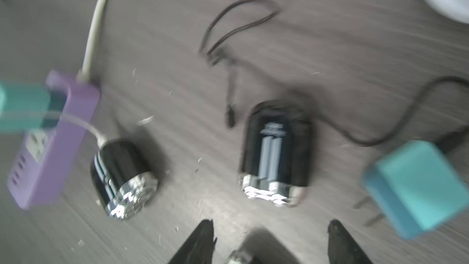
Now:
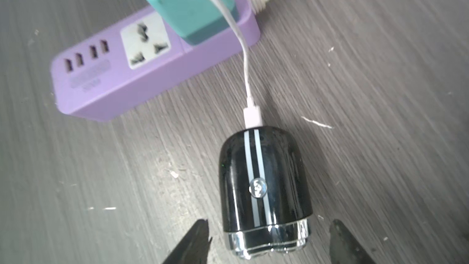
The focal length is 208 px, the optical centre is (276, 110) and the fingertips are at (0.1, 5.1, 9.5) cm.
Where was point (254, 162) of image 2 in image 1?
[100, 168]
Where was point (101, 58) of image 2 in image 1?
[24, 166]
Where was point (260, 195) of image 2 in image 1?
[108, 182]
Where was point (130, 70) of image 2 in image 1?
[37, 162]
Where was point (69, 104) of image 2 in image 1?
[23, 201]
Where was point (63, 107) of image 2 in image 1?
[21, 205]
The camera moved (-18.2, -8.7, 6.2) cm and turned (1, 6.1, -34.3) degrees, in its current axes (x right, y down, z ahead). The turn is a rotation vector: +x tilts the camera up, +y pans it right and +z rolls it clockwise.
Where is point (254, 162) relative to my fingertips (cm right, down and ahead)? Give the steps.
Same point in image 1: (100, 168)
Lens distortion: small
Corrected for the turn = (100, 168) rotated by (-1, -6.1, 34.3) degrees = (55, 50)
Disparity in x = 55 − 254 = -199 px
Pixels from centre = 55 − 276 = -221 px
Depth = (focal length × move right − pixels from centre × move ahead) / disparity = (208 × (-18.2) − (-221) × 6.2) / (-199) = (-3785.6 − (-1370.2)) / (-199) = -2415.4 / (-199) = 12.1 cm
Right of the camera ≈ -1.3 cm
Down from the camera ≈ 2.8 cm
From the fingertips = (right, down, depth) − fingertips = (-1.3, 2.8, 12.1) − (0.1, 5.1, 9.5) = (-1.4, -2.3, 2.6) cm
Between the fingers? no
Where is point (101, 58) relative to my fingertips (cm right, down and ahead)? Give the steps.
Same point in image 1: (24, 166)
Lens distortion: small
Corrected for the turn = (24, 166) rotated by (-1, -6.1, 34.3) degrees = (-24, -4)
Disparity in x = -24 − 101 = -125 px
Pixels from centre = -24 − 276 = -300 px
Depth = (focal length × move right − pixels from centre × move ahead) / disparity = (208 × (-18.2) − (-300) × 6.2) / (-125) = (-3785.6 − (-1860)) / (-125) = -1925.6 / (-125) = 15.4 cm
Right of the camera ≈ -13.0 cm
Down from the camera ≈ -3.6 cm
From the fingertips = (right, down, depth) − fingertips = (-13.0, -3.6, 15.4) − (0.1, 5.1, 9.5) = (-13.1, -8.7, 5.9) cm
Between the fingers? no
